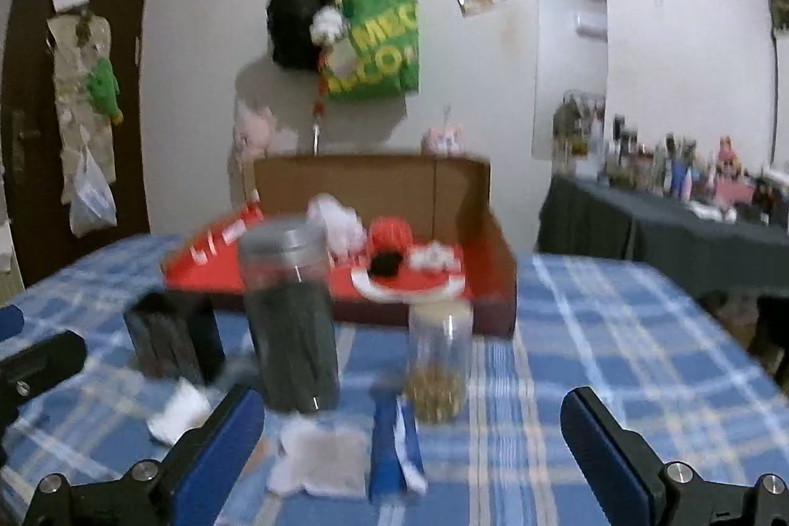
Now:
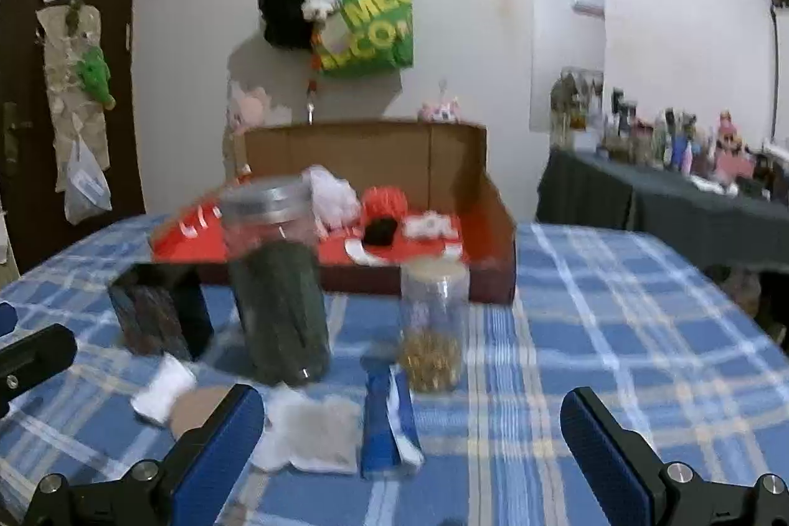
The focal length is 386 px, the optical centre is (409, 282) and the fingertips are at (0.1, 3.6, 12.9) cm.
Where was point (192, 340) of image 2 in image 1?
[205, 366]
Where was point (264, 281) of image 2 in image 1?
[279, 317]
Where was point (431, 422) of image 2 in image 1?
[434, 451]
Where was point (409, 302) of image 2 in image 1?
[415, 338]
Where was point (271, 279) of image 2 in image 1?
[286, 315]
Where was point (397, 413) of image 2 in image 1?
[403, 442]
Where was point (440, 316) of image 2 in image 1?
[445, 350]
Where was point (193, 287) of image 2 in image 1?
[207, 315]
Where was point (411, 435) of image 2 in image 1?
[416, 462]
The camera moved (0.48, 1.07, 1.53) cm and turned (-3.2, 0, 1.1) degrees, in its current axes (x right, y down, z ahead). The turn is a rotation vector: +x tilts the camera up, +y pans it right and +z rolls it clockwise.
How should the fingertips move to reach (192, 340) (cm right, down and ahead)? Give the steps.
In image 1: (205, 366)
Lens distortion: too large to triangulate
Estimated depth ≈ 25.3 cm
Right of the camera ≈ -16.3 cm
Down from the camera ≈ 4.4 cm
From the fingertips = (right, down, depth) − fingertips = (-16.3, 4.4, 25.3) − (0.1, 3.6, 12.9) = (-16.4, 0.8, 12.4) cm
Would closing now pinch that exact spot? no
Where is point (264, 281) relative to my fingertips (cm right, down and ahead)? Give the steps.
In image 1: (279, 317)
Lens distortion: too large to triangulate
Estimated depth ≈ 20.4 cm
Right of the camera ≈ -8.1 cm
Down from the camera ≈ -0.1 cm
From the fingertips = (right, down, depth) − fingertips = (-8.1, -0.1, 20.4) − (0.1, 3.6, 12.9) = (-8.2, -3.7, 7.5) cm
Would closing now pinch that exact spot? no
